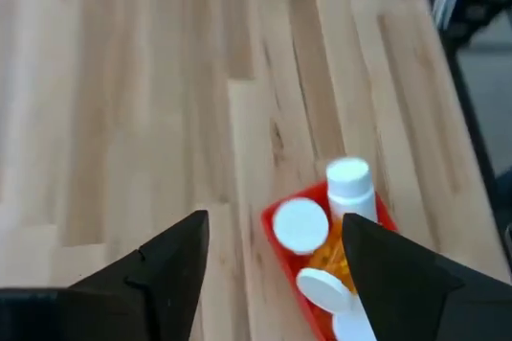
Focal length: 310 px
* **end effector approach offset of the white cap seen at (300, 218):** 5.3 inches.
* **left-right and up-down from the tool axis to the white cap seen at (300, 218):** Right 1.2 inches; down 2.6 inches.
